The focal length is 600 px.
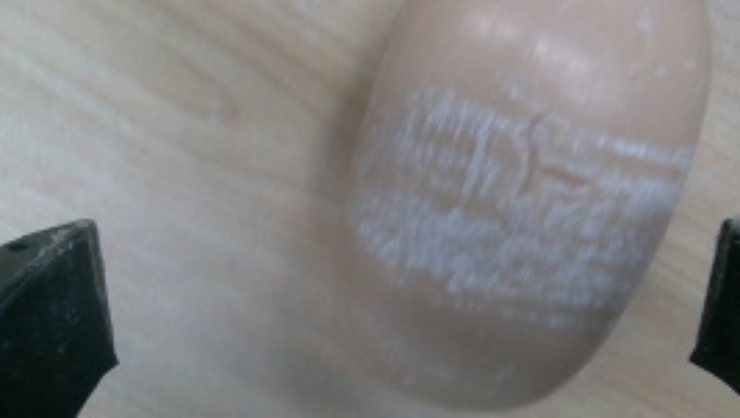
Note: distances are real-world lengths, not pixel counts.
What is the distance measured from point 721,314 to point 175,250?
101mm

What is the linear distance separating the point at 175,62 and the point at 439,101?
66 millimetres

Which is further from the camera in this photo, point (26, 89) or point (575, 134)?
point (26, 89)

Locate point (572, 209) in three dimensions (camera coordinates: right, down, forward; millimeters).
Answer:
(29, 0, 88)

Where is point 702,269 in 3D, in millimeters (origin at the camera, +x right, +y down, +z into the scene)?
(73, 13, 131)

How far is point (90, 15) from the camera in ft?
0.377

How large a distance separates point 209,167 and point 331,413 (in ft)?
0.208

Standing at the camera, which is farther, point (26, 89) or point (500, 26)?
point (26, 89)

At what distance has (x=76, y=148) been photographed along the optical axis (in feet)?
0.401

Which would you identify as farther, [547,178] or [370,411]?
[370,411]

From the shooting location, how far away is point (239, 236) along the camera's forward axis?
128 mm

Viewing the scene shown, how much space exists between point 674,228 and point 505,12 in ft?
0.229

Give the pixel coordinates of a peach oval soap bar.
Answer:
[527,161]

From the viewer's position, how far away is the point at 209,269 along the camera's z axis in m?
0.130

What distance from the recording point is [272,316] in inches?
5.24

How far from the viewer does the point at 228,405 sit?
13.9cm

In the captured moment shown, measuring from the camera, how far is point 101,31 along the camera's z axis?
0.380ft

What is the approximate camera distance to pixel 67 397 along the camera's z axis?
7.8cm
